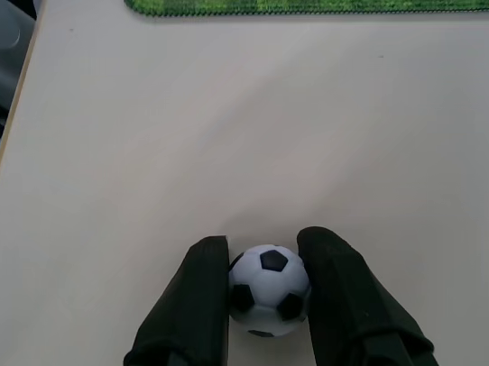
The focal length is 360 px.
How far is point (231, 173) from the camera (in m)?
0.111
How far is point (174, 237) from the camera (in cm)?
10.3
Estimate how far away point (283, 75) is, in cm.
12.3
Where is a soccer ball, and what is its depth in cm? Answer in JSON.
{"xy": [268, 288], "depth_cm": 7.8}
